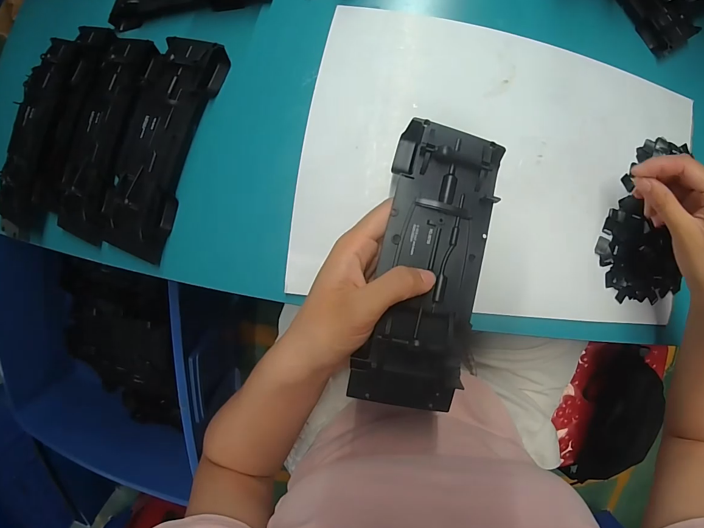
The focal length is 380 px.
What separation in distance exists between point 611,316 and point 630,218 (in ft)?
0.31

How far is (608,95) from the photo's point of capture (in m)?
0.27

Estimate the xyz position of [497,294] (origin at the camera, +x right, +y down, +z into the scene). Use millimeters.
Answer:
(119, 26, 293)

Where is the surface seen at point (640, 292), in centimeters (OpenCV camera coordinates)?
(27.2, 2.9, 28.1)

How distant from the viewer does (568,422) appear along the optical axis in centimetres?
56.6

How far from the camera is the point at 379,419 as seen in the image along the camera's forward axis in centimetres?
36.2

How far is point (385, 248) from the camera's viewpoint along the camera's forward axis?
237 millimetres

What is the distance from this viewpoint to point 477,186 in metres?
0.24

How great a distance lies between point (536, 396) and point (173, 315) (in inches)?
18.90

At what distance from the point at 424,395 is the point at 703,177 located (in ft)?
0.82

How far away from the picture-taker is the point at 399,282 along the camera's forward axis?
0.21 metres

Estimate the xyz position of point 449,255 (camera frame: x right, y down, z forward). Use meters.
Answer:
(0.063, -0.005, 0.239)

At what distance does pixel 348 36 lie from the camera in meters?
0.28

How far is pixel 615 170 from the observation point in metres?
0.28

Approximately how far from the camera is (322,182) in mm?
293

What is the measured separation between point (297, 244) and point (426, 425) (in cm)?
20.6

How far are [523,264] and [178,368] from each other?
46.4 centimetres

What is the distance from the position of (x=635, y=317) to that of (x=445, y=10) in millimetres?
344
